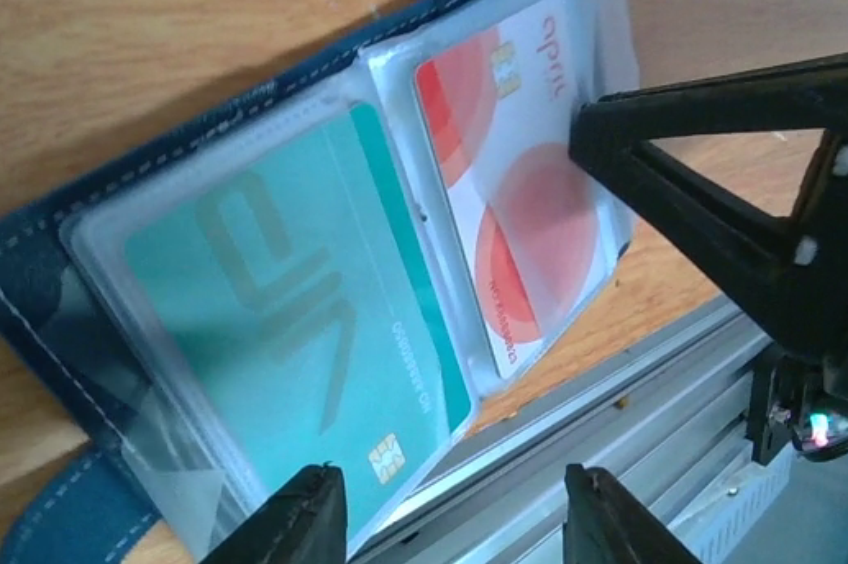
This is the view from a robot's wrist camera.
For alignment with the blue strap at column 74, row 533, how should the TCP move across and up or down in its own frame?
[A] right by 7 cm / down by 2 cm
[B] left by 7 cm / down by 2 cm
B
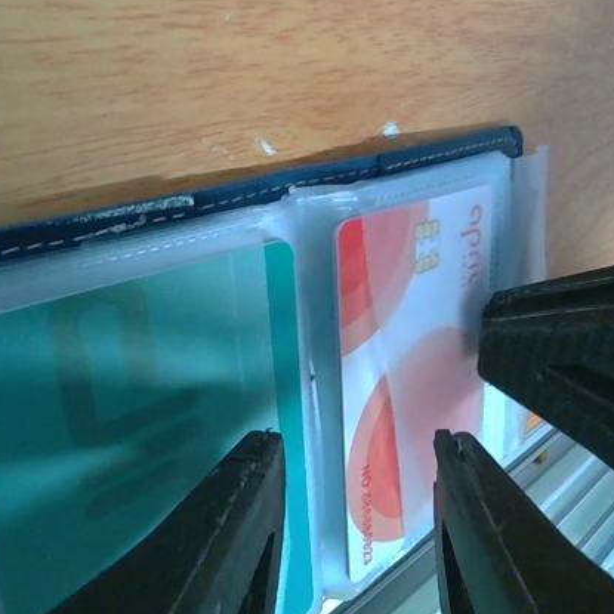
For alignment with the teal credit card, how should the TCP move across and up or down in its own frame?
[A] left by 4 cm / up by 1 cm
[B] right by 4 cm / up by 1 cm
A
